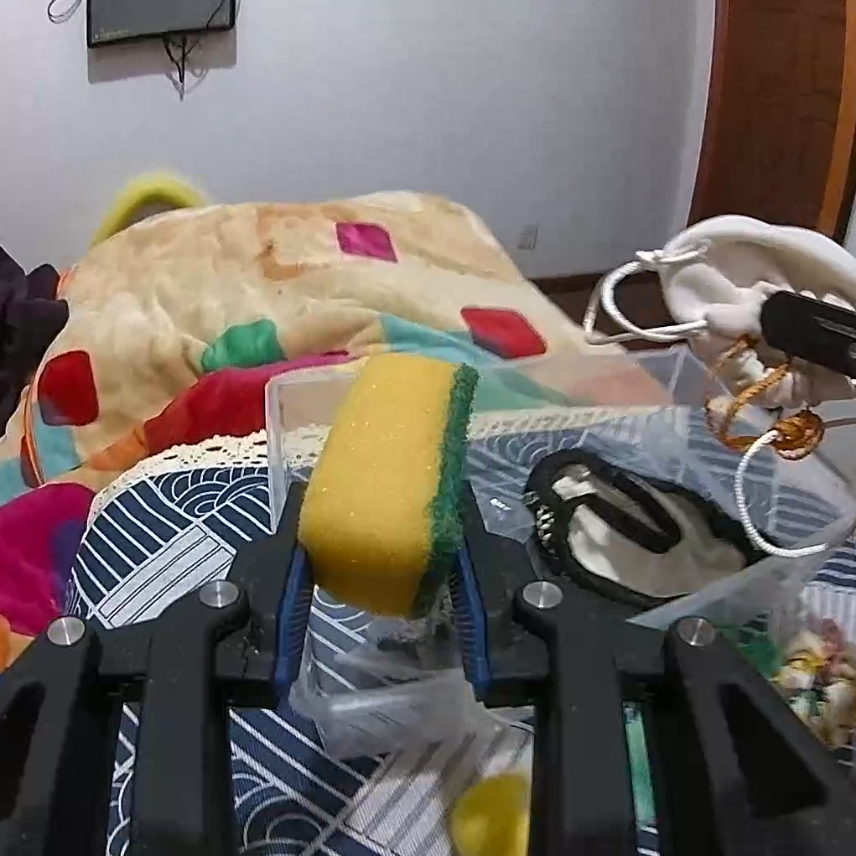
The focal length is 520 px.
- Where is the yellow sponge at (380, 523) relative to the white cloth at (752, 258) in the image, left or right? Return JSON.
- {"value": "left"}
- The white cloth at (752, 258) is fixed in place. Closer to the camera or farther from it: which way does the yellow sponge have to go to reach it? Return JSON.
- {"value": "farther"}
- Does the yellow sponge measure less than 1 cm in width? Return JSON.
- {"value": false}
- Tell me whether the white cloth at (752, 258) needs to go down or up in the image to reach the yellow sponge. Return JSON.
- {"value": "down"}
